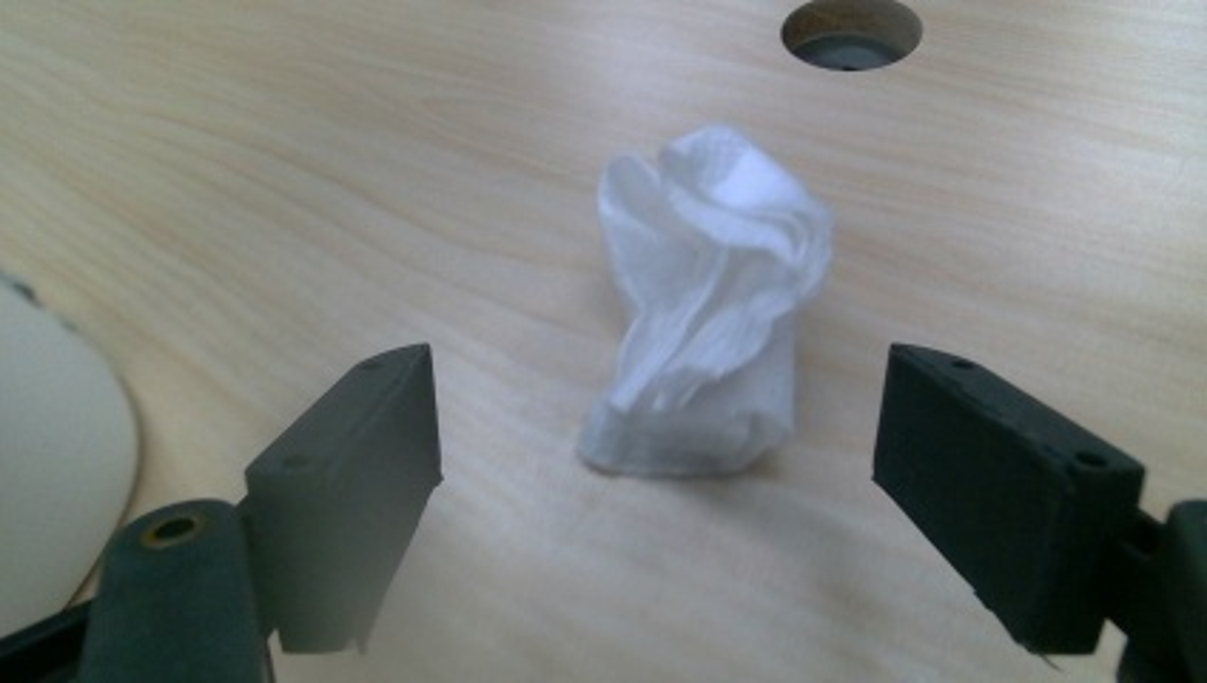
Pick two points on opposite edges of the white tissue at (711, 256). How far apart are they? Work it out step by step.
True size ~ 8.1 cm
Edge pixels: (694, 473), (722, 127)
Apparent size = sqrt((722 - 694)**2 + (473 - 127)**2) = 347 px
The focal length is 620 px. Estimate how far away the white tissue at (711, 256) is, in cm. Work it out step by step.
Distance from the camera = focal length * true size / apparent size = 620 * 8.1 / 347 = 14.5 cm
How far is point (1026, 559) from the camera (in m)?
0.070
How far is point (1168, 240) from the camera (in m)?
0.161
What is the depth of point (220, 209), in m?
0.230
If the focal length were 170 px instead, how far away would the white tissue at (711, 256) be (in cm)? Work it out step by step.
Distance from the camera = focal length * true size / apparent size = 170 * 8.1 / 347 = 4.0 cm
